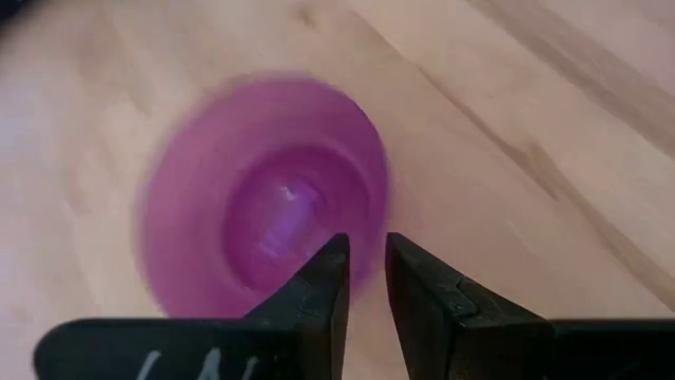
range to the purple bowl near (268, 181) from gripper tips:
101 millimeters.
